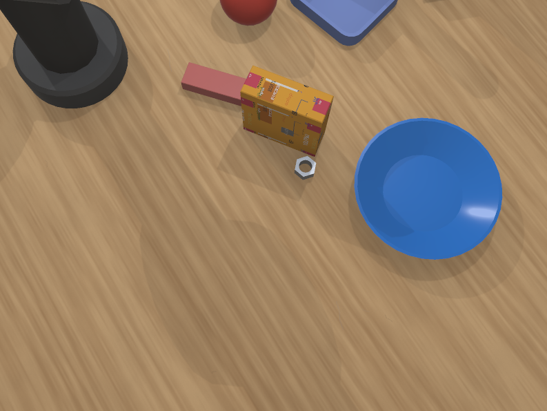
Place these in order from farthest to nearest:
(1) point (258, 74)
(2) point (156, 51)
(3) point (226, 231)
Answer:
(2) point (156, 51) → (3) point (226, 231) → (1) point (258, 74)

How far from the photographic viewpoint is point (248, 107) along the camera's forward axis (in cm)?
53.6

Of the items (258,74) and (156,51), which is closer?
(258,74)

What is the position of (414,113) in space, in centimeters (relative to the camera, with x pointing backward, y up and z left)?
(-59.9, 9.4, -14.5)

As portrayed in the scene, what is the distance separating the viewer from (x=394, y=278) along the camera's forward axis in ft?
1.811

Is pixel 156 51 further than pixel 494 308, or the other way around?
pixel 156 51

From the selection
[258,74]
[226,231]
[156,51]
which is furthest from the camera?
[156,51]

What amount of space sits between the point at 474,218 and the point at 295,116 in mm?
200

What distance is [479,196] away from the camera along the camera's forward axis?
0.563 meters

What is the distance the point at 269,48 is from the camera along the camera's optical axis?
2.025ft

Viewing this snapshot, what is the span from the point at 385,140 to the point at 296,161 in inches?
3.53

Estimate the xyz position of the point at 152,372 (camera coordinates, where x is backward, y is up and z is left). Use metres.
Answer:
(-0.526, -0.150, 0.109)

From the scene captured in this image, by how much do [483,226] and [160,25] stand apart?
38.9 centimetres

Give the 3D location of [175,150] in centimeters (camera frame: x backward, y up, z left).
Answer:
(-58.4, 5.5, 9.8)

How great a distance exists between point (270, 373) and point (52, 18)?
360 millimetres

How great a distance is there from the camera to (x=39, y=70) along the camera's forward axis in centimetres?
56.8

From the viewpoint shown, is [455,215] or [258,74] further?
[455,215]

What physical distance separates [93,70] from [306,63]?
216 millimetres

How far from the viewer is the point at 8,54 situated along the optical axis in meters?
0.611

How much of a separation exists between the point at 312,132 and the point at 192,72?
0.149 metres

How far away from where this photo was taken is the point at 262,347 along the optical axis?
53.3cm

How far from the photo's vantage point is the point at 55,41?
51.5 centimetres

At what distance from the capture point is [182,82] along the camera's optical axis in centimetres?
58.8
